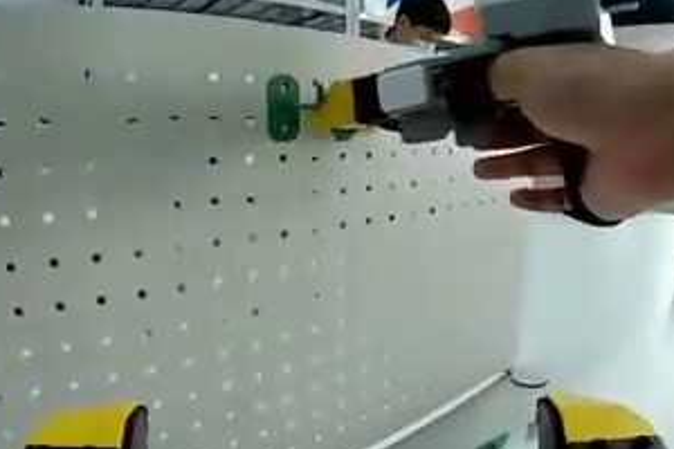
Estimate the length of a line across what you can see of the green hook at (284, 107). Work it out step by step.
Real size ≈ 4.4 cm
Edges: (284, 75), (284, 140)
Size in pixels = 140 - 75 = 65 px
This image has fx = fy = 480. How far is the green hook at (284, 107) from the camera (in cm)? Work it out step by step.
Distance = focal length × real size / size in pixels = 480 × 4.4 / 65 = 32.5 cm
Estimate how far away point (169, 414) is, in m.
0.28
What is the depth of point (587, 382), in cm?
49.9
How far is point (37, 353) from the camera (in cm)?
22.1
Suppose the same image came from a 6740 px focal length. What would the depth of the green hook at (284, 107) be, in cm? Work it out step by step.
Distance = focal length × real size / size in pixels = 6740 × 4.4 / 65 = 456.2 cm
